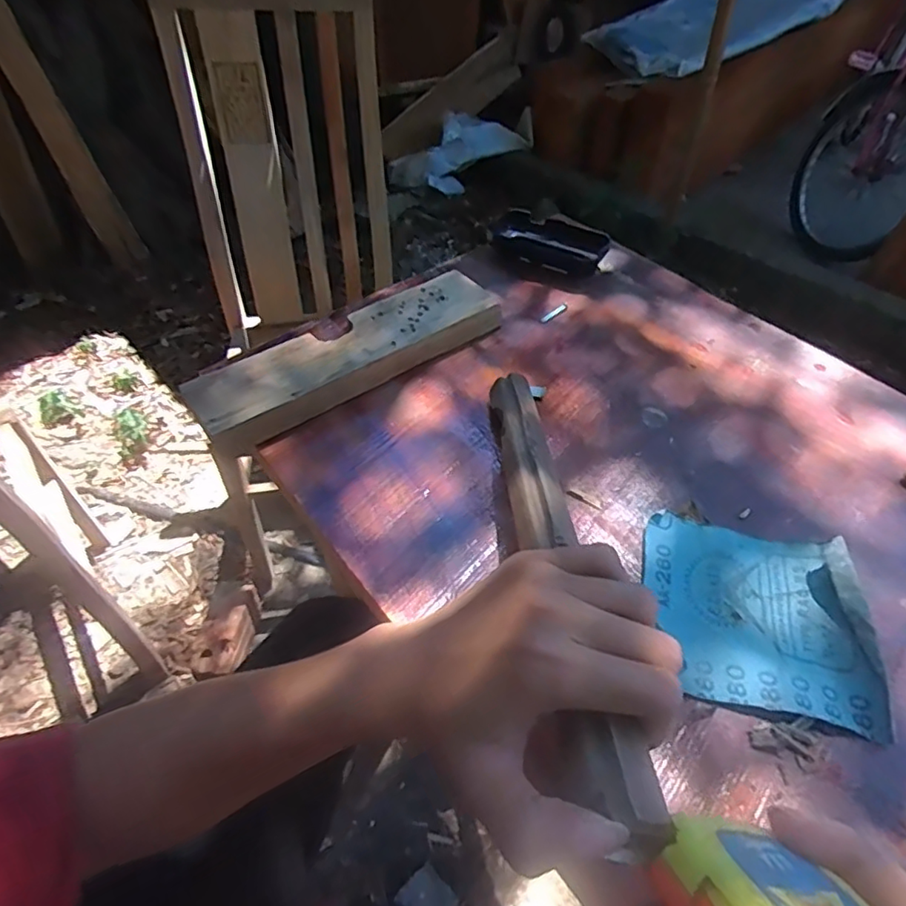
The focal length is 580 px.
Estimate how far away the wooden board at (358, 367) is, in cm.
43.5
